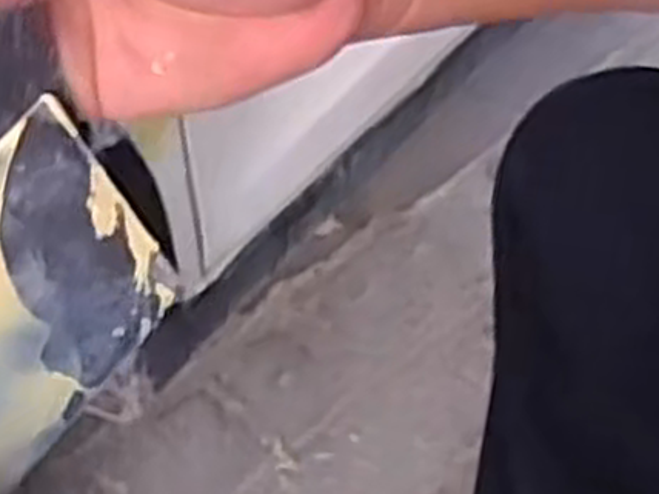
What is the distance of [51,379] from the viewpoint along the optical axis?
1.035ft

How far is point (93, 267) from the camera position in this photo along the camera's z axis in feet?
1.04

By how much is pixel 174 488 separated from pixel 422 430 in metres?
0.23

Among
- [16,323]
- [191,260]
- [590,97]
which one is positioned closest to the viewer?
[16,323]

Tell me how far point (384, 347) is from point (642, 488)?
0.56 m

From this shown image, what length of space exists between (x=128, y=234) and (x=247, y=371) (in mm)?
829

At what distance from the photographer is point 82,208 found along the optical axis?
1.019 ft

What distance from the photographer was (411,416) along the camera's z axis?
1.10 m

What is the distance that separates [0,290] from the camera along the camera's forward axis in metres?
0.30

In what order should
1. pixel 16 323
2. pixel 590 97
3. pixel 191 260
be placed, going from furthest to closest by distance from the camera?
1. pixel 191 260
2. pixel 590 97
3. pixel 16 323

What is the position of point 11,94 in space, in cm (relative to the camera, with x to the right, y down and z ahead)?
(-7.8, -3.7, 28.7)

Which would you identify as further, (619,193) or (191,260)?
(191,260)

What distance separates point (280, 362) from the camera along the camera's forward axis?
3.784ft

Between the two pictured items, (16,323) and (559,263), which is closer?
(16,323)

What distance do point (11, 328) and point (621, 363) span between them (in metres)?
0.39

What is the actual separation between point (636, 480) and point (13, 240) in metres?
0.41

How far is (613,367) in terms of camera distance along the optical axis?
24.16 inches

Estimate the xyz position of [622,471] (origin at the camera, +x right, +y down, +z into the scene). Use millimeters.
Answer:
(147, 113, 610)

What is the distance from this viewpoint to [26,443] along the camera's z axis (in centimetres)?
31.3

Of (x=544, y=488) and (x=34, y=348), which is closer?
(x=34, y=348)

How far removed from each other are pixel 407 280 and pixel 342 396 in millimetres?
168

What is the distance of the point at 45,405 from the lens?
315 mm

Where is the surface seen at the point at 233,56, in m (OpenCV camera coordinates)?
(-0.025, -0.049, 0.307)
